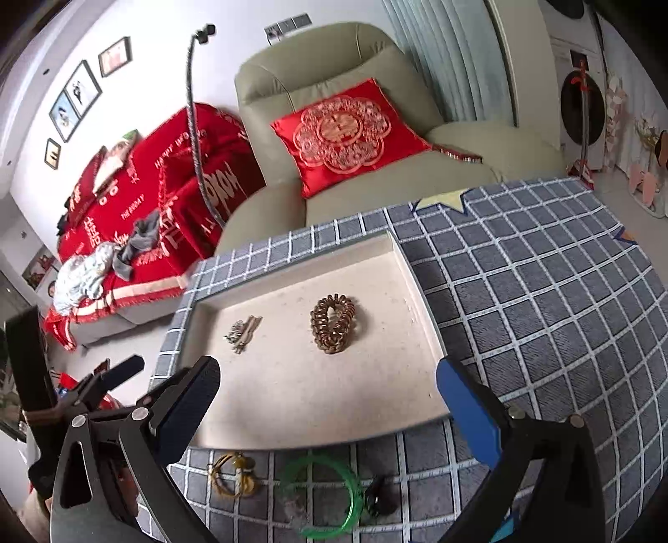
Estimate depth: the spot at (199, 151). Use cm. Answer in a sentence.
From the viewpoint of this photo, the spot at (199, 151) is 59.3cm away.
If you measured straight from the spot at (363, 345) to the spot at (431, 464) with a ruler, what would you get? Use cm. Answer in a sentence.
Between the spot at (363, 345) and the spot at (431, 464), the distance is 12.9cm.
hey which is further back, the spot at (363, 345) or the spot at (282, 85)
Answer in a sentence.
Of the spot at (363, 345) and the spot at (282, 85), the one sitting further away is the spot at (282, 85).
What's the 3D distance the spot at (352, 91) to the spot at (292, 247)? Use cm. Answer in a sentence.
The spot at (352, 91) and the spot at (292, 247) sit about 71.4cm from each other.
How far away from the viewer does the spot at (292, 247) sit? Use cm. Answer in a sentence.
The image puts the spot at (292, 247) at a depth of 40.1cm.
